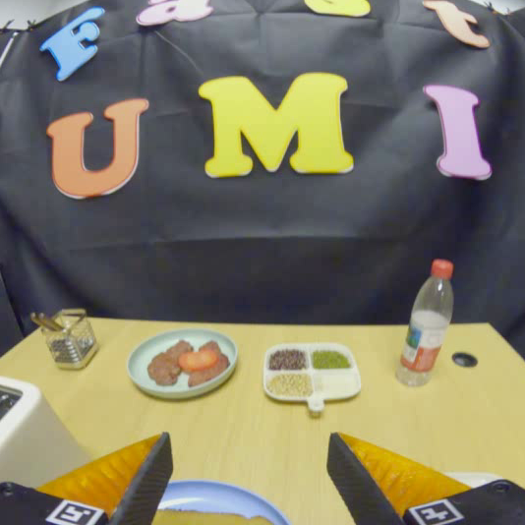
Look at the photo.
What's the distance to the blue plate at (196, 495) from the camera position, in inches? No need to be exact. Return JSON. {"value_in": 11}
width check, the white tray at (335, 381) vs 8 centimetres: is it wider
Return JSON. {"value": true}
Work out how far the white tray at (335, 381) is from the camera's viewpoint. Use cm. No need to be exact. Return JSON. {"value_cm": 48}
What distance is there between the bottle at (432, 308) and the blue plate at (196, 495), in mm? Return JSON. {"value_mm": 416}
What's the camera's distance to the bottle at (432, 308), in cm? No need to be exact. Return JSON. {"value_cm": 41}
